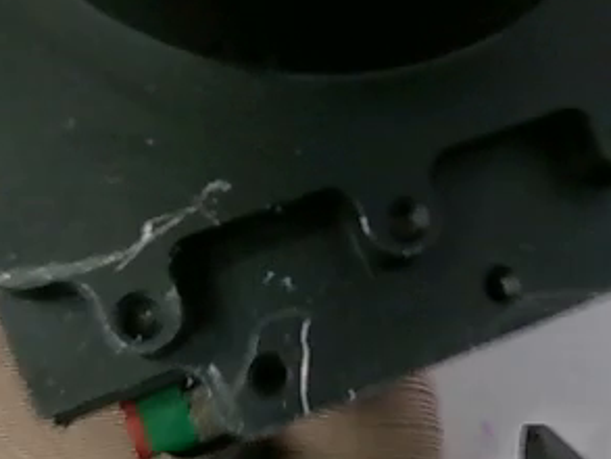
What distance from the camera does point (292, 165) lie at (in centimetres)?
6.3

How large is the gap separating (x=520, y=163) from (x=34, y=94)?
0.038 meters

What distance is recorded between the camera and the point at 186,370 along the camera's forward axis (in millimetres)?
65

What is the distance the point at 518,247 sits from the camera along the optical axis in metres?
0.068

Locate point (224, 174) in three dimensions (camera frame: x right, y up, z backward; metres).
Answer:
(-0.006, 0.004, -0.063)

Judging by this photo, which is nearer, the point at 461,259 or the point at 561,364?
the point at 461,259

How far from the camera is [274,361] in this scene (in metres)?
0.066

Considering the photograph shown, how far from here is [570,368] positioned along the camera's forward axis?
0.555 ft

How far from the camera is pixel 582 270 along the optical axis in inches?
2.68

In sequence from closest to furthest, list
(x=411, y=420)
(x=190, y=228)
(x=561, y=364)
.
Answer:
(x=190, y=228) → (x=411, y=420) → (x=561, y=364)

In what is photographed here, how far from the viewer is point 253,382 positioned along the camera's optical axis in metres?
0.065

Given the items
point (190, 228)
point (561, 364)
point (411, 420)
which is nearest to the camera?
point (190, 228)

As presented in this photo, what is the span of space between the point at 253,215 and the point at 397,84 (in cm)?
1.5

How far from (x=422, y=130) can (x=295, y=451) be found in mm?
93

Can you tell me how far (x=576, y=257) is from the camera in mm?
68

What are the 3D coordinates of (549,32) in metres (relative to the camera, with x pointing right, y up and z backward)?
(0.020, 0.016, -0.066)

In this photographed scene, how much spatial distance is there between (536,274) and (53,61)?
4.0cm

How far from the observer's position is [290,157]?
0.063 metres

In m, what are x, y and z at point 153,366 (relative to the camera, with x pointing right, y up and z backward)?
(-0.012, -0.011, -0.064)

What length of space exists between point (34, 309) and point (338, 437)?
3.49 inches

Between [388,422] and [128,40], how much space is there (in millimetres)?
100

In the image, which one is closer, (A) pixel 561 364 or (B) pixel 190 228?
(B) pixel 190 228
